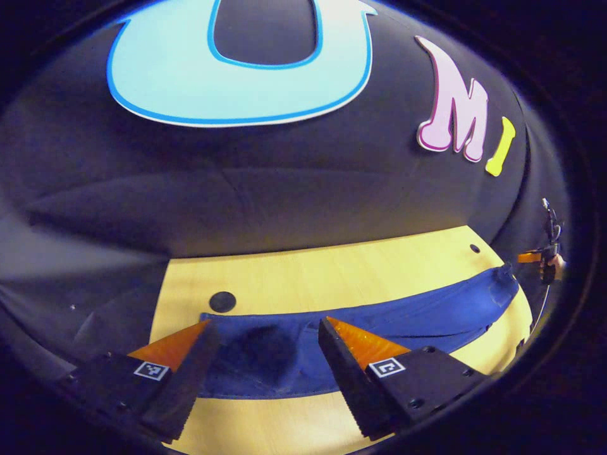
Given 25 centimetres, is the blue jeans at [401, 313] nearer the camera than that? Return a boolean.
False
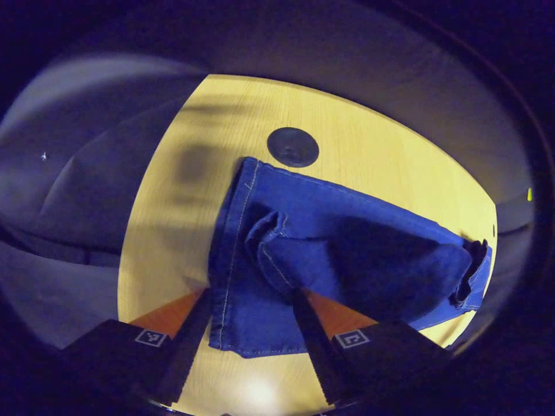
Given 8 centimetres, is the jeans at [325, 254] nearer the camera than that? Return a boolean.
False
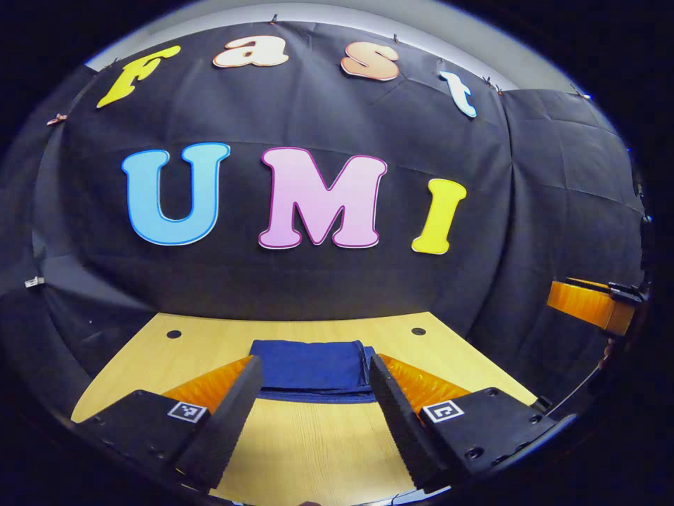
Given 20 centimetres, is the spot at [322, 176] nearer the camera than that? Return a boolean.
False
